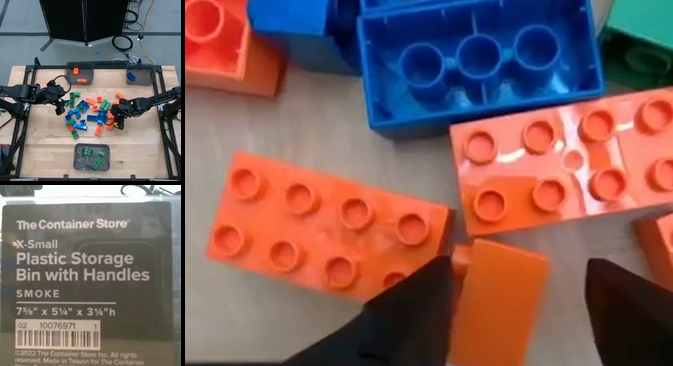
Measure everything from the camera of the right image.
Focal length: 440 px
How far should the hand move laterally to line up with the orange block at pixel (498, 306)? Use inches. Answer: left by 0.3 in
